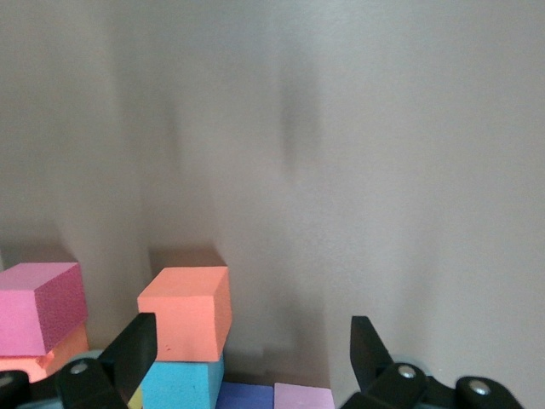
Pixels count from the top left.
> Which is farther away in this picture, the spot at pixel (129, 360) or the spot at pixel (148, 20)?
the spot at pixel (148, 20)
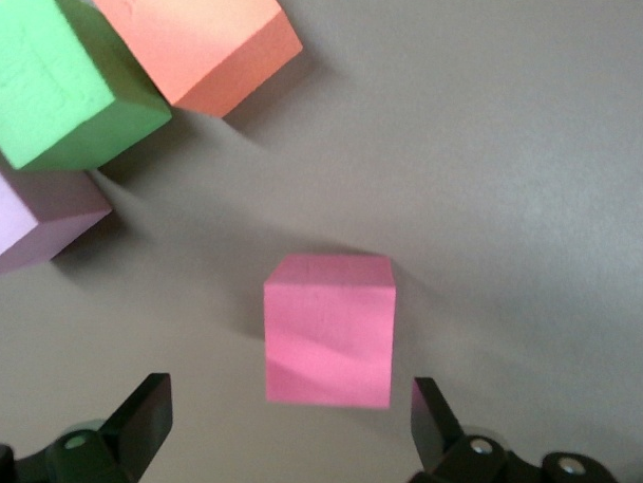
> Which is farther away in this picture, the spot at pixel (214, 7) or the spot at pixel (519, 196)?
the spot at pixel (519, 196)
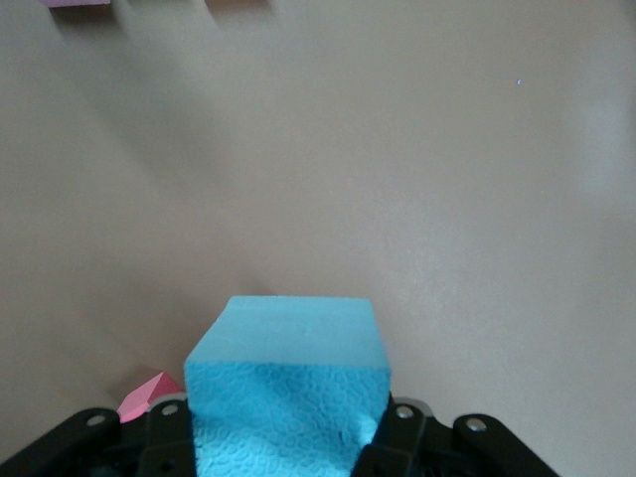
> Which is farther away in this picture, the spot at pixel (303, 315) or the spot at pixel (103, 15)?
the spot at pixel (103, 15)
